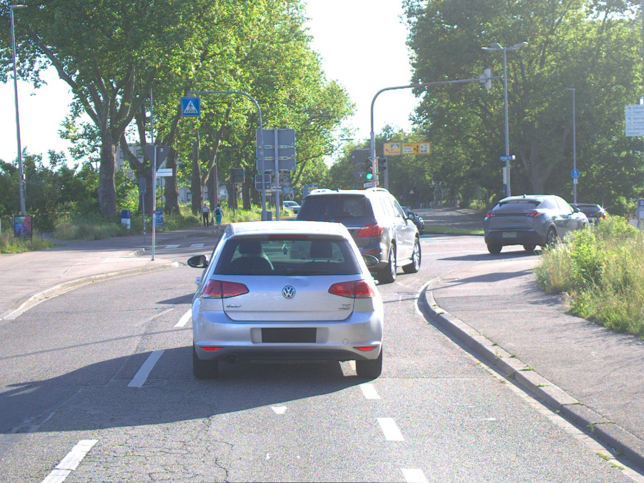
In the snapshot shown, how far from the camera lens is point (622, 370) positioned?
1270 centimetres

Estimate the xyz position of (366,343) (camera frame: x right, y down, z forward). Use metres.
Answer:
(0.38, 0.87, 11.85)

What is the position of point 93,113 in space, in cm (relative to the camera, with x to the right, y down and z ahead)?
(-1211, -677, 7295)

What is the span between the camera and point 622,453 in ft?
30.1

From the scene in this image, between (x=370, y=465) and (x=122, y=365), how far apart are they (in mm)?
5960

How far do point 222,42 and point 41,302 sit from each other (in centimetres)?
5666

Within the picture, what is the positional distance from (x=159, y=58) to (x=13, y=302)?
1694 inches

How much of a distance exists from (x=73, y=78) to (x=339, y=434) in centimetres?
6610

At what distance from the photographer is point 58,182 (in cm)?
7769

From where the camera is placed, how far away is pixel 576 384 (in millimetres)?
12065

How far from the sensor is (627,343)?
583 inches

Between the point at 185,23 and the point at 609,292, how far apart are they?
49.0 metres

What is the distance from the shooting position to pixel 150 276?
31276 millimetres

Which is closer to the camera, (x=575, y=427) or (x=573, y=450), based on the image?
(x=573, y=450)

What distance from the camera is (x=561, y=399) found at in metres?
11.3

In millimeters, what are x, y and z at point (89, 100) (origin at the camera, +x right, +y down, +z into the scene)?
(-12227, -7343, 72184)

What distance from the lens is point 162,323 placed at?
61.5 feet

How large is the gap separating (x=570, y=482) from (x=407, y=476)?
0.96 metres

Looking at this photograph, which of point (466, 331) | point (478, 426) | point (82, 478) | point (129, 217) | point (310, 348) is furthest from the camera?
point (129, 217)

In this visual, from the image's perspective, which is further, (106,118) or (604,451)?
(106,118)

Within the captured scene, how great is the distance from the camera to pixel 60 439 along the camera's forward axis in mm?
9395

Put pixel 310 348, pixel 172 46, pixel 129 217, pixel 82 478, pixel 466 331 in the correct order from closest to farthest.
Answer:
pixel 82 478 < pixel 310 348 < pixel 466 331 < pixel 172 46 < pixel 129 217
